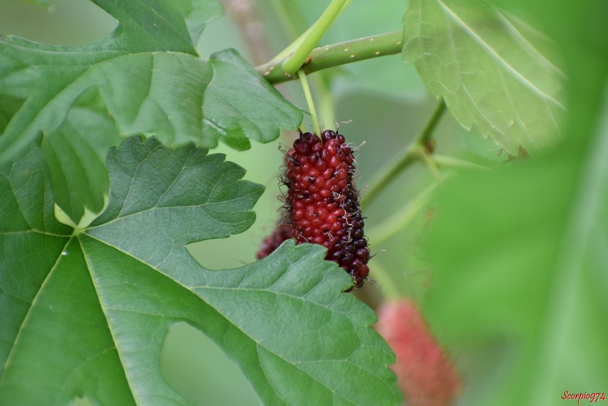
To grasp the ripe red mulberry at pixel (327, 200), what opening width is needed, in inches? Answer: 0.5 in.
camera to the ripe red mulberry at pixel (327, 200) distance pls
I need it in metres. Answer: 0.159 m.
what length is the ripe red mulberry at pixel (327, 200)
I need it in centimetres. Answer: 2.7 cm.
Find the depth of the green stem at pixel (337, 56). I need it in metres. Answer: 0.162 m.
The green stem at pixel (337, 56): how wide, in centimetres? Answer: 0.4 cm.
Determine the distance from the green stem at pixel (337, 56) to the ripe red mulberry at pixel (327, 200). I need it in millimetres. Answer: 25 mm.
